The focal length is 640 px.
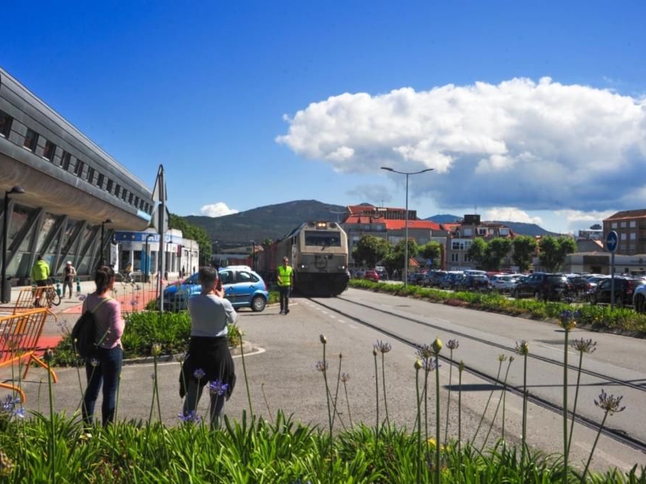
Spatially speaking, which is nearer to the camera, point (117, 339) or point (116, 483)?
point (116, 483)

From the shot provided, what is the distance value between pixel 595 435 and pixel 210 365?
3.90 metres

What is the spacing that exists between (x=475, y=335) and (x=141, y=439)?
41.6ft

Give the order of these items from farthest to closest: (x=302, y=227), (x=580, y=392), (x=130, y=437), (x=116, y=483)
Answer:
(x=302, y=227) → (x=580, y=392) → (x=130, y=437) → (x=116, y=483)

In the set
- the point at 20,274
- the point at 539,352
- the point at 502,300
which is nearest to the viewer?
the point at 539,352

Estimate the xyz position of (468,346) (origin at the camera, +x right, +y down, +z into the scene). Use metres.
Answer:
(3.08, 2.20, 13.37)

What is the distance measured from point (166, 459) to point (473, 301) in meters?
25.1

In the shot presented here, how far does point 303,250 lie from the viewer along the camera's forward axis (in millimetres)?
32428

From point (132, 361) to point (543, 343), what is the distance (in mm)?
9018

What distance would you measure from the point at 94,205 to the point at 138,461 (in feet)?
146

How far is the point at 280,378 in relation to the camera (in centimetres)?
913

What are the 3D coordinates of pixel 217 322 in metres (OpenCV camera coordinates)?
(-0.89, 0.68, 5.36)

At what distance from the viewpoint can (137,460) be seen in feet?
12.1

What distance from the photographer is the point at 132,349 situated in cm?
1103

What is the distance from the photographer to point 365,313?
22.4m

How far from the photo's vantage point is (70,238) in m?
50.2

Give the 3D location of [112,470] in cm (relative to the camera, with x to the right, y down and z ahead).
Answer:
(-127, 138, 385)

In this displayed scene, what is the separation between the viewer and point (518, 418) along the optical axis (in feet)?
22.7

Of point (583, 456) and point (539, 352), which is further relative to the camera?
point (539, 352)

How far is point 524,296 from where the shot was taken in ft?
125

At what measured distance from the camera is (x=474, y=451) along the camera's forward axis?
4.27 metres

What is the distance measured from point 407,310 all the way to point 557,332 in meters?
7.78

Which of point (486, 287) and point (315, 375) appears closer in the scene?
point (315, 375)
